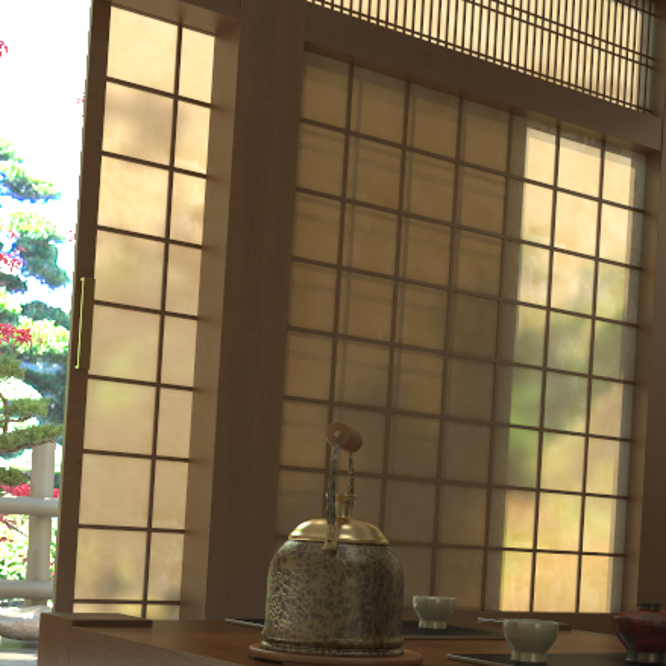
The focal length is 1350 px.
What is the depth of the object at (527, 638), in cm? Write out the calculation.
Edge pixels: (502, 630), (558, 630)
Physical size ≈ 7.4 cm
Size in the image = 558 - 502 = 56 px
Distance = focal length · physical size / size in the image = 1350 · 7.4 / 56 = 178.4 cm
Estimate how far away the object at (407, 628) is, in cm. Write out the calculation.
Edge pixels: (225, 619), (503, 635)
Physical size ≈ 46.2 cm
Size in the image = √((503 - 225)² + (635 - 619)²) = 278 px
Distance = focal length · physical size / size in the image = 1350 · 46.2 / 278 = 224.4 cm
